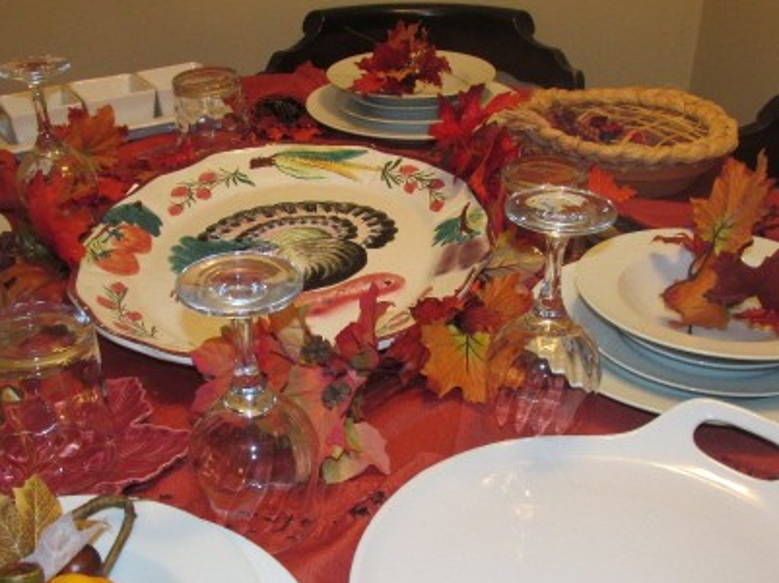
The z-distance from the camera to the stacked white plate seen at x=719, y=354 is 79.7 cm.
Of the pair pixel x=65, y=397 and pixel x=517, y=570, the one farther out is pixel x=65, y=397.
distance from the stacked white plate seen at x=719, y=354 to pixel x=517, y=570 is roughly 22.2 cm
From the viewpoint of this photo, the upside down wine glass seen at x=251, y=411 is 71.3 cm away.
